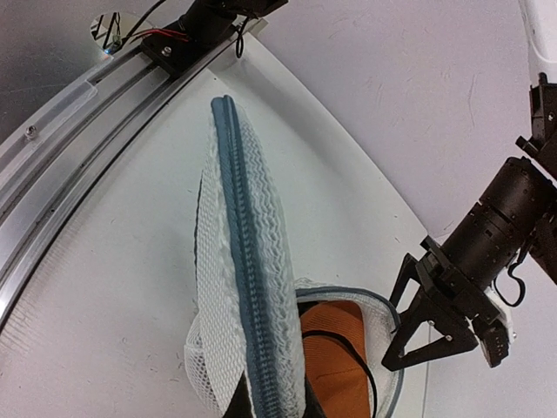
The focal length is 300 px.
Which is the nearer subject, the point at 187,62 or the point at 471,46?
the point at 187,62

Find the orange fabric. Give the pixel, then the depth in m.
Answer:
(335,348), 0.221 m

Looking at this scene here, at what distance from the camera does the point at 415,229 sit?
28.74 inches

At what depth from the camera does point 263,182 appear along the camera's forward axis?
83 millimetres

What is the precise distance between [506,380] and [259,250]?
706 mm

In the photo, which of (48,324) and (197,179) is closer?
(48,324)

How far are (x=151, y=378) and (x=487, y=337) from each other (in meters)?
0.292

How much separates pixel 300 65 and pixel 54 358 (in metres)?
0.610

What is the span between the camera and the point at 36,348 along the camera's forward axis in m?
0.160

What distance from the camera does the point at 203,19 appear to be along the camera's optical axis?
0.335m

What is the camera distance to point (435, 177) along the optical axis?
0.678 meters

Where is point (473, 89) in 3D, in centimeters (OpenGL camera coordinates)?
(41.1, 24.7, -48.3)

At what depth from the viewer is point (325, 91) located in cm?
59.5

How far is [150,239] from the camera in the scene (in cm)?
26.2

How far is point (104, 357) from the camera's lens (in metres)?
0.195

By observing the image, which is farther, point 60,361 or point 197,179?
point 197,179

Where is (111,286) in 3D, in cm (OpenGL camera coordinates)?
(-13.6, -6.4, -22.3)

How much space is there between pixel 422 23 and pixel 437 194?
0.451m
